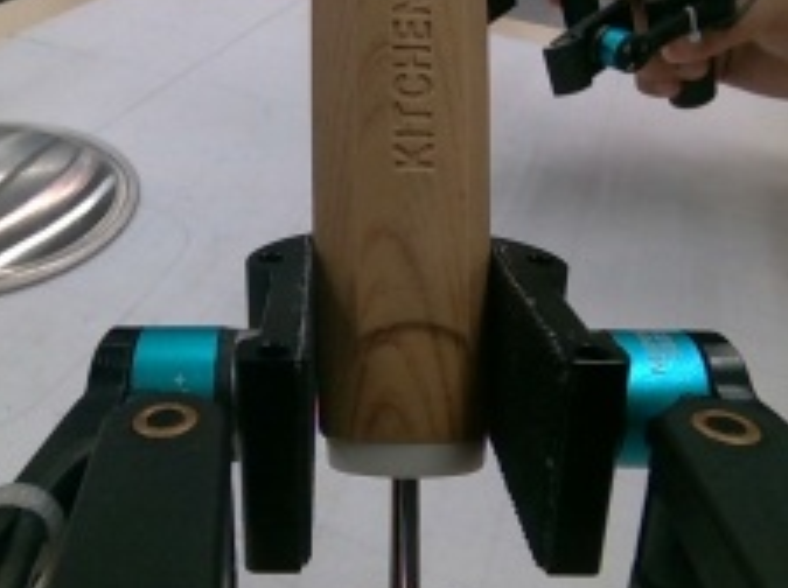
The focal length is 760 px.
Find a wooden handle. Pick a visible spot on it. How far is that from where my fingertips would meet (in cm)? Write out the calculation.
Where the fingertips would meet: at (390, 316), depth ≈ 11.4 cm
Wooden handle: at (401, 82), depth ≈ 8.6 cm
Forward = object depth - fingertip depth = 8.6 - 11.4 = -2.8 cm
Right of the fingertips ≈ -0.1 cm
Down from the fingertips ≈ -2.8 cm
Distance = √(forward² + right² + down²) = √((-2.8)² + (-0.1)² + (-2.8)²) = 4.0 cm
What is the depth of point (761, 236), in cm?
37.4
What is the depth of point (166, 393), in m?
0.074
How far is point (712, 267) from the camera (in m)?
0.348
